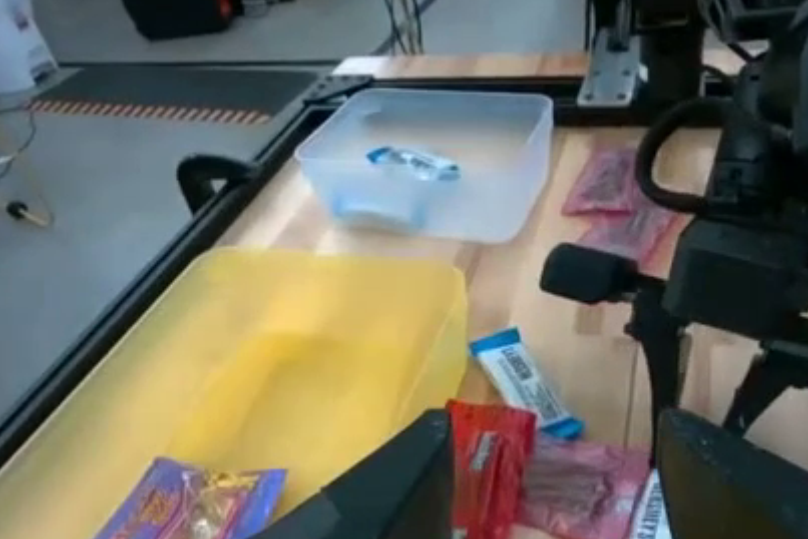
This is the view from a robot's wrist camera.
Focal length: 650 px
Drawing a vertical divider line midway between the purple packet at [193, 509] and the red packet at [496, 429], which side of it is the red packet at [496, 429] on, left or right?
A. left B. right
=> B
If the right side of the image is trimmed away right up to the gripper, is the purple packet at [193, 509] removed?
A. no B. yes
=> A
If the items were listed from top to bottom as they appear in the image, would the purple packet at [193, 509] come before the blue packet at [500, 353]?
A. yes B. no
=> B
